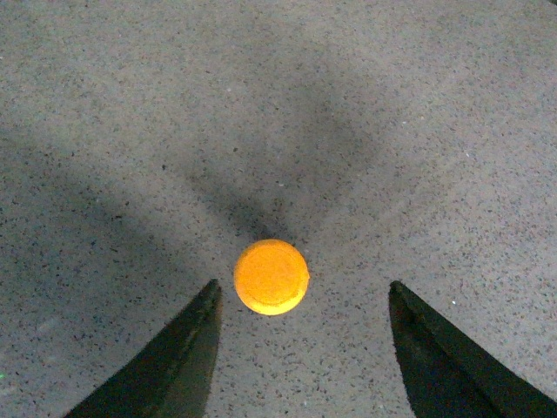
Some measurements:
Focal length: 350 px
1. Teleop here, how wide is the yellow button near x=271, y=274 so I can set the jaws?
3.8cm.
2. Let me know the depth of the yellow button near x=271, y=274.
17.8cm.
